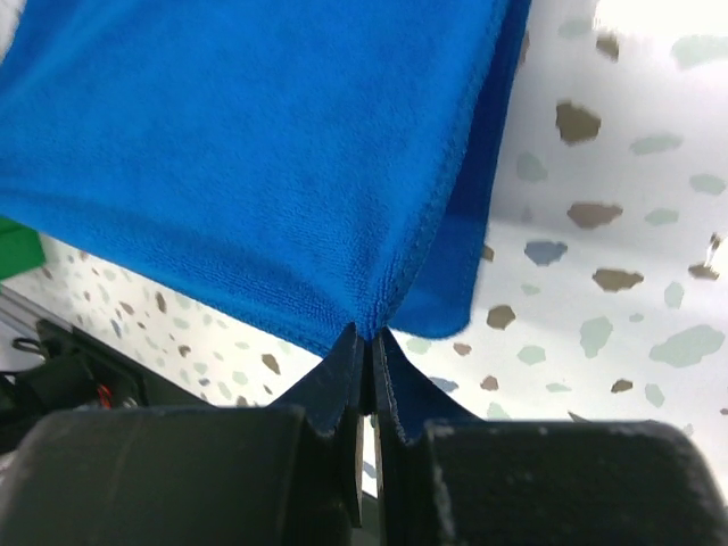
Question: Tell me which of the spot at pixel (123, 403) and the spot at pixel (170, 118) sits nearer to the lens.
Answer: spot at pixel (170, 118)

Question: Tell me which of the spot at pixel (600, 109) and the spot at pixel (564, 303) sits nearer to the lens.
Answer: spot at pixel (600, 109)

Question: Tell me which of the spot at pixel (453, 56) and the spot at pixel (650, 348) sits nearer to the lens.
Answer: spot at pixel (453, 56)

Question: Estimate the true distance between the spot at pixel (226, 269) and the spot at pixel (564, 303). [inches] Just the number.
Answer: 6.0

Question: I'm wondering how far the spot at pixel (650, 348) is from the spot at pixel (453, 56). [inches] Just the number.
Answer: 5.9

